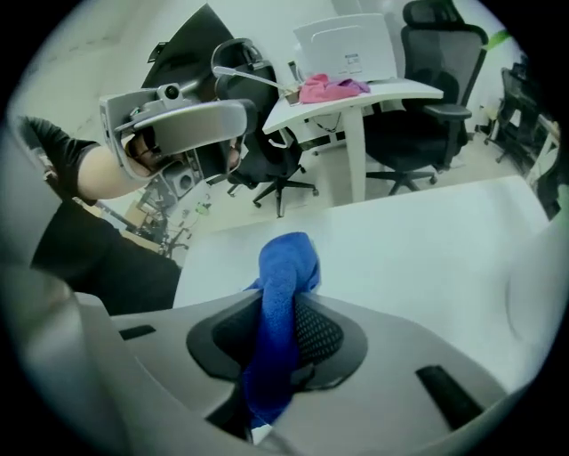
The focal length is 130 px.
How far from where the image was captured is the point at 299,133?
1.399 m

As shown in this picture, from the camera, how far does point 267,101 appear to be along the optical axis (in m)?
0.583

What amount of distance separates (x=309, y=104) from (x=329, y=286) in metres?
0.492

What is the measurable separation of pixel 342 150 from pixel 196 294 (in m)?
1.653

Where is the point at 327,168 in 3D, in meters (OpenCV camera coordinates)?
(0.442, -0.552, 1.247)

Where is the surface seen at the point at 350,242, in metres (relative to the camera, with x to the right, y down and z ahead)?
(0.060, 0.017, 0.112)

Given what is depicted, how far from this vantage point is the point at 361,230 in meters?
0.112

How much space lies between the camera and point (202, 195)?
2.135 meters

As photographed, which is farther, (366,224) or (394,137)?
(394,137)

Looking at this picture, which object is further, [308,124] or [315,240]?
[308,124]

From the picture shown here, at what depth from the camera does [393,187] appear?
0.725 meters

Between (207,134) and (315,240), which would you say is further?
(315,240)

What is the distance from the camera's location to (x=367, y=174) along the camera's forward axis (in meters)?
0.892

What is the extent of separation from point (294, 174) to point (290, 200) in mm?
377

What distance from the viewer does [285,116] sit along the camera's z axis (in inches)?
13.72

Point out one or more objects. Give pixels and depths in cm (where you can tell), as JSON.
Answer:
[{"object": "table", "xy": [427, 259]}, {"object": "cloth", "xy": [285, 263], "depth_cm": 10.7}]

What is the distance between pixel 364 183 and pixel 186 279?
805 millimetres

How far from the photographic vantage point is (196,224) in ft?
5.757
